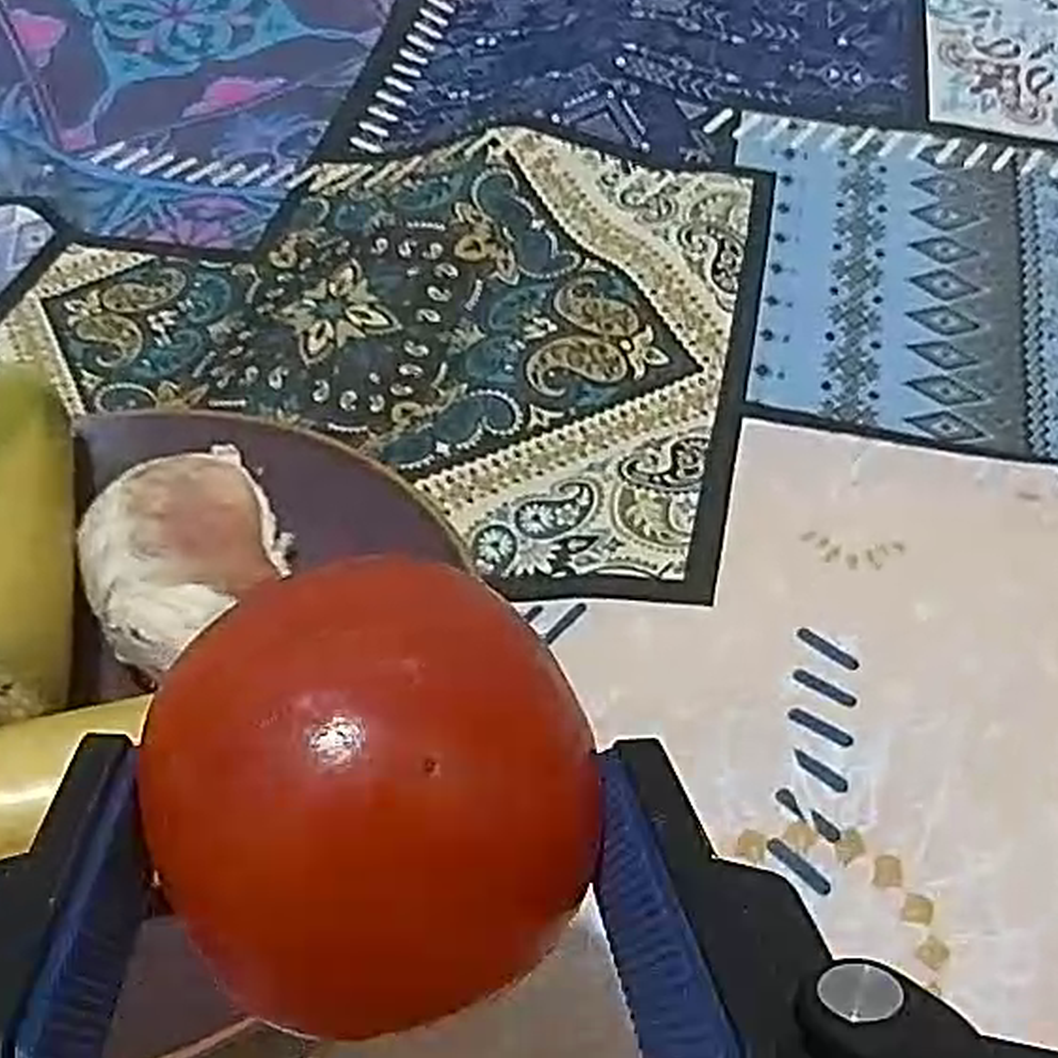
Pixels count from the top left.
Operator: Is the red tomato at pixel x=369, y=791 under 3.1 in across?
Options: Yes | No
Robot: Yes
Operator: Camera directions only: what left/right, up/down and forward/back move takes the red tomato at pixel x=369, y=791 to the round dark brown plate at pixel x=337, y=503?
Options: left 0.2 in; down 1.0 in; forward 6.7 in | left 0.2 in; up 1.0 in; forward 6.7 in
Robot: left 0.2 in; up 1.0 in; forward 6.7 in
